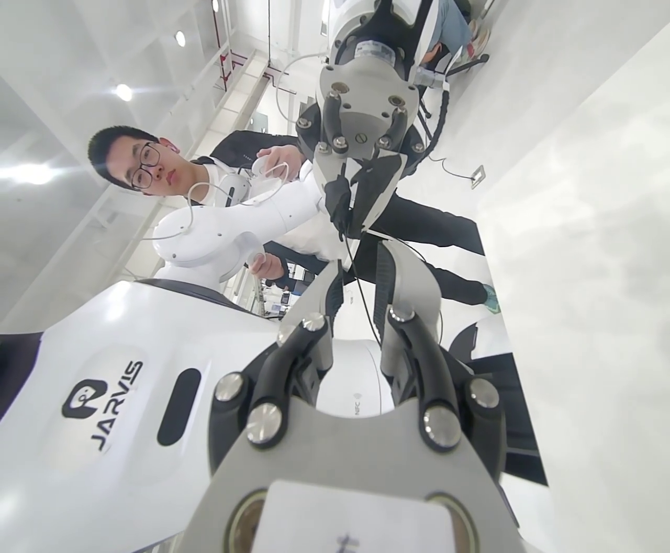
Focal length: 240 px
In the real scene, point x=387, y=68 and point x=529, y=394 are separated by 46.9 cm, point to point.
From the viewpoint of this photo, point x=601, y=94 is 35.3 cm away.
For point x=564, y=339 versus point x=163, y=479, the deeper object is point x=564, y=339.
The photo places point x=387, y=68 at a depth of 17.4 cm.
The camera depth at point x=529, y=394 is 36.1 cm.
